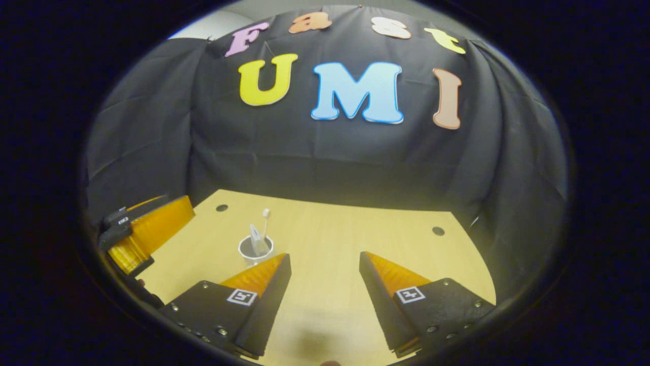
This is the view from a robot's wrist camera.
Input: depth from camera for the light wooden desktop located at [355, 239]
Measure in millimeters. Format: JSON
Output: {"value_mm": 464}
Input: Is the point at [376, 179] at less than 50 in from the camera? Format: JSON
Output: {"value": true}
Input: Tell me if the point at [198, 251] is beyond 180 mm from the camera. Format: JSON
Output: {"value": true}
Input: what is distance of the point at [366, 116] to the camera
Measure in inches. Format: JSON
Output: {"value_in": 20.9}
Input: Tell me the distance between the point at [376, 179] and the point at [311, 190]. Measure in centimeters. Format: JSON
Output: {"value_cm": 28.7}
